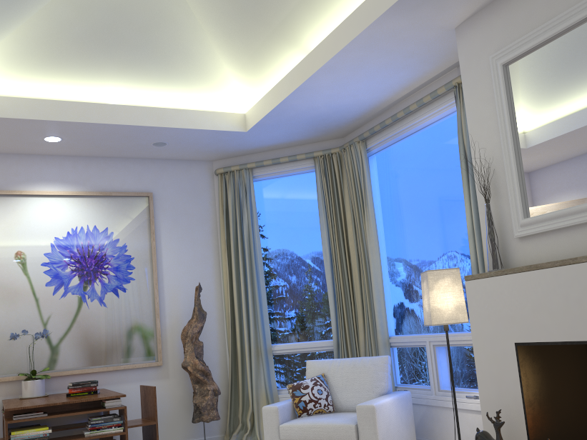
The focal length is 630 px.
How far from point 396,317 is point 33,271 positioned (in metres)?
2.84

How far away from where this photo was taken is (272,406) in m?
4.07

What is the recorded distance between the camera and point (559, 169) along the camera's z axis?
2.90 meters

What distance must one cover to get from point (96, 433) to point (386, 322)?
221 centimetres

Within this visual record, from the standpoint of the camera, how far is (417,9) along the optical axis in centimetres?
331

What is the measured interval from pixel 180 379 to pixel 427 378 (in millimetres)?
2058

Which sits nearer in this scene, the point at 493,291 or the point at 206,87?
the point at 493,291

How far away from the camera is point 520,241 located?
312 cm

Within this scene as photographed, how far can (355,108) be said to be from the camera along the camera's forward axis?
4692 mm

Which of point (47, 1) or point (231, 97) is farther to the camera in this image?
point (231, 97)

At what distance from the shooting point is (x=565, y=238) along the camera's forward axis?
2.88 m

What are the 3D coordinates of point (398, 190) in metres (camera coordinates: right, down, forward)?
(0.79, -0.22, 4.82)

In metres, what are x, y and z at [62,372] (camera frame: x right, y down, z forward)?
(-1.78, 1.18, 4.81)

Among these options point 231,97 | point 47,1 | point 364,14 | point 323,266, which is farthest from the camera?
point 323,266

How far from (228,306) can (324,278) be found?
87 centimetres

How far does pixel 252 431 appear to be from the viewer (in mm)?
5154

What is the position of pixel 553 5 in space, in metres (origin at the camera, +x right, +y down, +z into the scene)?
(1.19, -0.98, 2.96)

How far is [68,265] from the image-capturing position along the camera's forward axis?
197 inches

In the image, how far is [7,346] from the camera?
4699mm

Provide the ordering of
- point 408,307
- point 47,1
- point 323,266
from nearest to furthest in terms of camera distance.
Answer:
point 47,1
point 408,307
point 323,266

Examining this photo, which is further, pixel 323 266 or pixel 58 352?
pixel 323 266

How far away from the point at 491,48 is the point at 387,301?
225 centimetres

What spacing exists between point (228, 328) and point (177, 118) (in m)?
1.86
